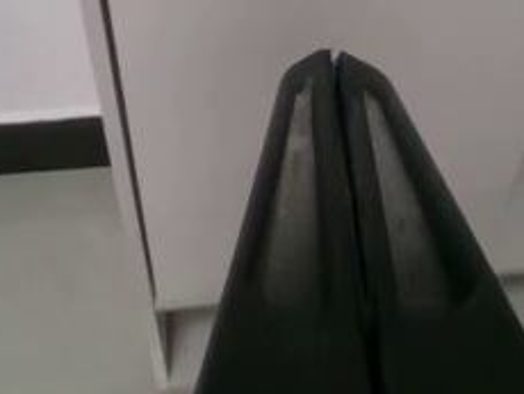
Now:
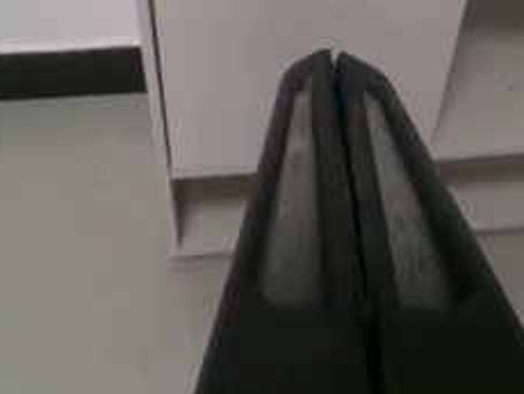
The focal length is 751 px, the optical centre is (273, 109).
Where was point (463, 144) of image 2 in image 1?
out of view
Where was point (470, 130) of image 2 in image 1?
out of view
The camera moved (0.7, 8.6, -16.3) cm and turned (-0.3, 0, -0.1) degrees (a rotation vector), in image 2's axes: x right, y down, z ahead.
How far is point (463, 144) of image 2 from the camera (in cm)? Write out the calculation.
Match in image 1: out of view, so can't triangulate
Depth ≈ 80.3 cm
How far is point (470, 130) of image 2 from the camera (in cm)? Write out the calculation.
Match in image 1: out of view, so can't triangulate
Depth ≈ 81.7 cm
